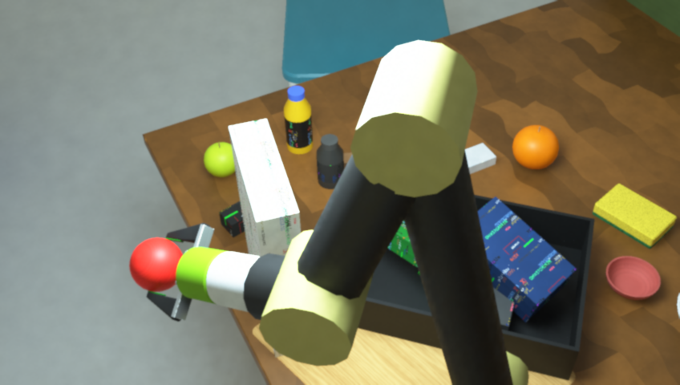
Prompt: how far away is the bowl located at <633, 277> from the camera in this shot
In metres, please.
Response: Approx. 1.259 meters

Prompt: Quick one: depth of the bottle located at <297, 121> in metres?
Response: Approx. 1.432 meters

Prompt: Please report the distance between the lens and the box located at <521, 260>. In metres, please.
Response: Approx. 1.167 meters

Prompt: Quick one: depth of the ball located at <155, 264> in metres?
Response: Approx. 0.894 meters

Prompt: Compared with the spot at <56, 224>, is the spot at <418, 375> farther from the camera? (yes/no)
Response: No

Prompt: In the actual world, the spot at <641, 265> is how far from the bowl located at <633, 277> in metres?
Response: Approx. 0.024 meters

